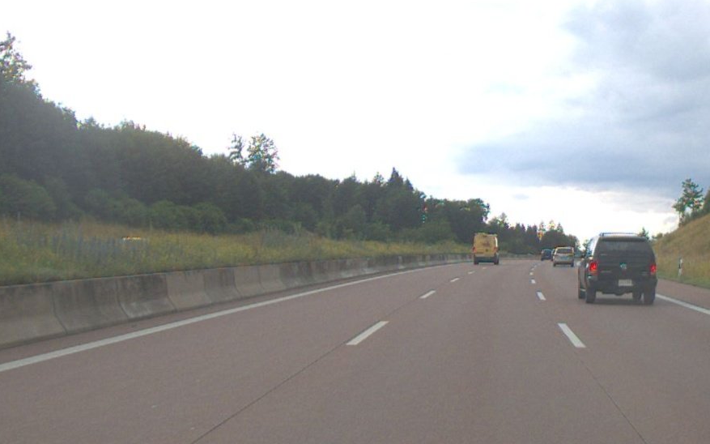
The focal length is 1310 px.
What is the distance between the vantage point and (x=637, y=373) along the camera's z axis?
1537 cm

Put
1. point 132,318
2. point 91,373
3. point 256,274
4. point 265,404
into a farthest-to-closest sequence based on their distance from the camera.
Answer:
point 256,274 → point 132,318 → point 91,373 → point 265,404

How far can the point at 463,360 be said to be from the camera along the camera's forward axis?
17.0m

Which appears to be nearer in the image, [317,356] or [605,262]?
[317,356]

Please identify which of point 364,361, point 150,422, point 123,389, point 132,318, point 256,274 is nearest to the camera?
point 150,422

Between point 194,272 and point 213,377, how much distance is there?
15861 mm

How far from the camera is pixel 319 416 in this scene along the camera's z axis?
453 inches

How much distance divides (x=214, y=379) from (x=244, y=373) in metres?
0.70

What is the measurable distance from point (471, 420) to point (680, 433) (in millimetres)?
1874

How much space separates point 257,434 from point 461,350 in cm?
841

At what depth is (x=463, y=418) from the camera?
11323 millimetres

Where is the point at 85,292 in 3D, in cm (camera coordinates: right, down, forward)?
(-452, 113, 2279)

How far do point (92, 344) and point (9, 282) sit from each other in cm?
169

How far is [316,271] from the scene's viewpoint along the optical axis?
162 ft

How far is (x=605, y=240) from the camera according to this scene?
33.5 meters

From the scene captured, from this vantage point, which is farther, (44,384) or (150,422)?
(44,384)

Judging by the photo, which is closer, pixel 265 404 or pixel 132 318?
pixel 265 404

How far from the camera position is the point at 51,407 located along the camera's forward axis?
1220 centimetres

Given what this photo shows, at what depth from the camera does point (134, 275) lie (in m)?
26.2

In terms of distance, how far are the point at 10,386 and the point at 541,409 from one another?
559 centimetres

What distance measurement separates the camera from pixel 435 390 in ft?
44.1

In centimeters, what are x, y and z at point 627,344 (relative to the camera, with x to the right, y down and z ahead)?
(421, 181, 1993)

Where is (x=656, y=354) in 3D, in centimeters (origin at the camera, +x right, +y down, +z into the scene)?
(419, 176, 1787)
